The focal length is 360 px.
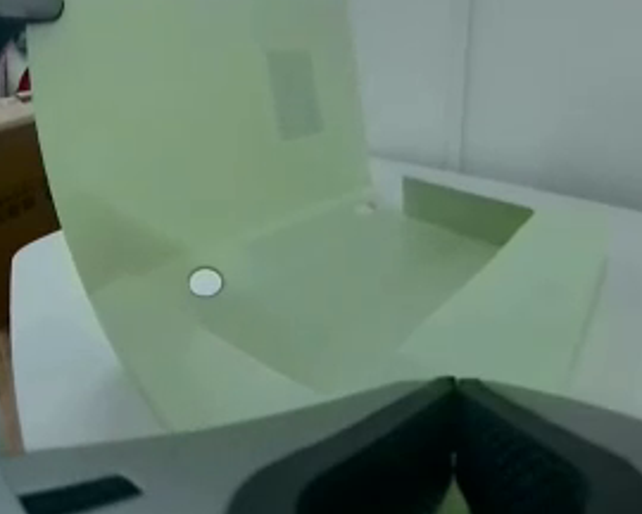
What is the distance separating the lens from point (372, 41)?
2.042 feet

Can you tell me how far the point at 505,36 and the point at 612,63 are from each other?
178 millimetres

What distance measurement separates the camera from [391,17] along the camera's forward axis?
57.4 cm

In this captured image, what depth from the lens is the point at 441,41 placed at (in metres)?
0.528

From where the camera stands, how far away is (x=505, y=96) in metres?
0.492

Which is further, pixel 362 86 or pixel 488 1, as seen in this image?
pixel 362 86

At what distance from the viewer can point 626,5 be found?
0.990 feet

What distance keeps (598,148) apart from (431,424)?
0.546 meters

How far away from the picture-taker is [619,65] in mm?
346

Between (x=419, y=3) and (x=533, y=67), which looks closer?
(x=533, y=67)

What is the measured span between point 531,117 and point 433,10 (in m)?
0.259

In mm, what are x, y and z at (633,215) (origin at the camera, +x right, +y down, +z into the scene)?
(413, -45, 359)

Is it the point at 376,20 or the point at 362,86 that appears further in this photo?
the point at 362,86

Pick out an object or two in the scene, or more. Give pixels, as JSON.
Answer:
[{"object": "raised cover", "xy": [184, 103]}, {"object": "small white button", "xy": [203, 286]}]

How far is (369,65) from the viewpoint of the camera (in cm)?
64.8

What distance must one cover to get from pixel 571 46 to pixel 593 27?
0.044m

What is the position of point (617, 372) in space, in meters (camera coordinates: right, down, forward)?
(0.195, 0.091, 0.191)

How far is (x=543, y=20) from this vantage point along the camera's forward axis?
0.397m
